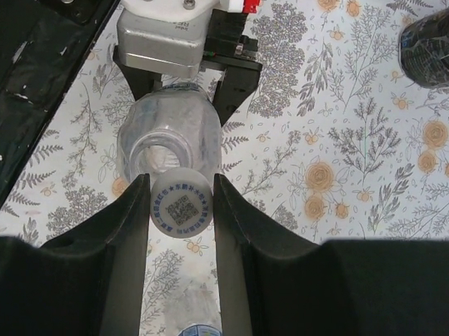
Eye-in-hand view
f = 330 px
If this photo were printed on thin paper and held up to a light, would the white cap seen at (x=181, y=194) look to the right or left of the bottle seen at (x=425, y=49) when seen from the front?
left
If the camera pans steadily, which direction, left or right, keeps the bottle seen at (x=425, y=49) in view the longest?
right
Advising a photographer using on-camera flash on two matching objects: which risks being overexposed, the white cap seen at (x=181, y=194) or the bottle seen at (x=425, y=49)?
the white cap
